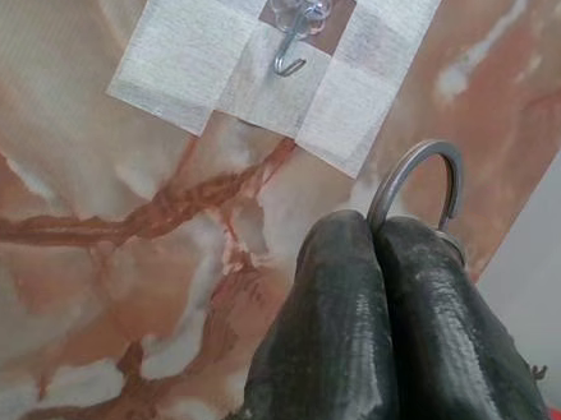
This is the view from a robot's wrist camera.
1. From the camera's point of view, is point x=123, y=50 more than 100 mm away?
yep
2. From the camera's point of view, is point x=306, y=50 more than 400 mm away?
nope
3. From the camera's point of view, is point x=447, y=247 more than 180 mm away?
nope
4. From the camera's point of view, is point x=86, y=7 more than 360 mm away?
nope
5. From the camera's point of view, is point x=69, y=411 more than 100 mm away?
yep
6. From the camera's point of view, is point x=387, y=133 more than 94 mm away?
yep
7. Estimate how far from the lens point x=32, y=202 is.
approx. 176 mm
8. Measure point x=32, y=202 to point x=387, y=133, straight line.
approx. 145 mm
